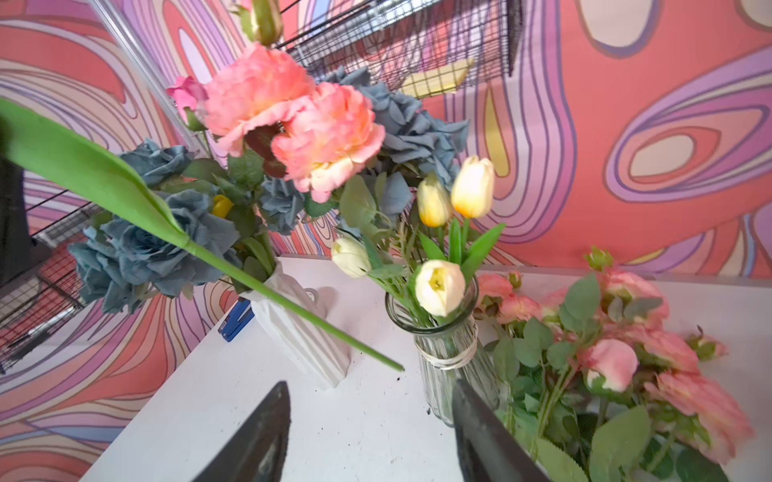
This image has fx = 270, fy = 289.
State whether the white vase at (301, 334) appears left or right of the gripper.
left
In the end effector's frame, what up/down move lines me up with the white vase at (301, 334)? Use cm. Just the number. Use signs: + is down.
21.8
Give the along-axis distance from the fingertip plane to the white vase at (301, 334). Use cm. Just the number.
24.7
